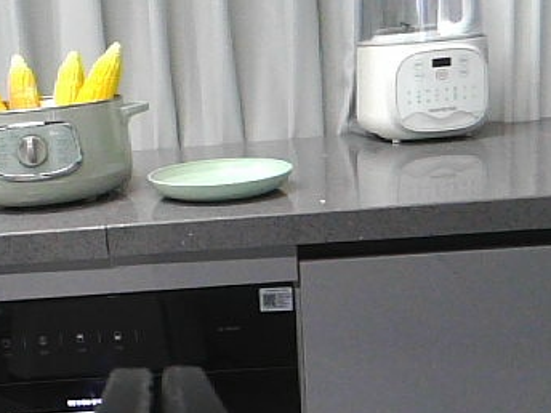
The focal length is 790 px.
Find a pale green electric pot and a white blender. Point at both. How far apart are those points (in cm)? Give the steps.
Pale green electric pot: pixel (40, 154), depth ≈ 102.5 cm
White blender: pixel (420, 31), depth ≈ 136.3 cm
Gap across the image ≈ 64.5 cm
Depth gap = 136.3 - 102.5 = 33.8 cm
Total distance = √(gap across the image² + depth gap²) = √(64.5² + 33.8²) = 72.8 cm
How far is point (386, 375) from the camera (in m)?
1.00
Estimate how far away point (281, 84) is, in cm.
155.4
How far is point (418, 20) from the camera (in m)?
1.38
